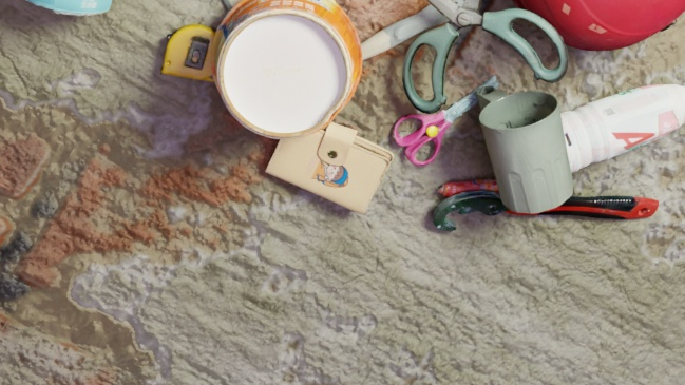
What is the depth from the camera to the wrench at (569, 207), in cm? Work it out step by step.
Edge pixels: (431, 214), (655, 200)
True size parallel to the image plane ~ 25.5 cm
Apparent size = sqrt((655 - 431)**2 + (214 - 200)**2) = 224 px
Focal length ~ 970 px
Depth = focal length * true size / apparent size = 970 * 25.5 / 224 = 110.4 cm
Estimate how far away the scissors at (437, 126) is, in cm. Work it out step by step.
Edge pixels: (391, 136), (498, 87)
True size parallel to the image plane ~ 12.9 cm
Apparent size = sqrt((498 - 391)**2 + (136 - 87)**2) = 118 px
Depth = focal length * true size / apparent size = 970 * 12.9 / 118 = 106.0 cm
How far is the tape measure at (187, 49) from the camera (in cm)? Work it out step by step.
Edge pixels: (190, 24), (190, 79)
True size parallel to the image plane ~ 5.5 cm
Apparent size = 79 - 24 = 55 px
Depth = focal length * true size / apparent size = 970 * 5.5 / 55 = 97.0 cm
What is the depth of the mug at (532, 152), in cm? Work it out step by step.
Edge pixels: (513, 93), (545, 211)
True size parallel to the image plane ~ 13.0 cm
Apparent size = sqrt((545 - 513)**2 + (211 - 93)**2) = 122 px
Depth = focal length * true size / apparent size = 970 * 13.0 / 122 = 103.4 cm
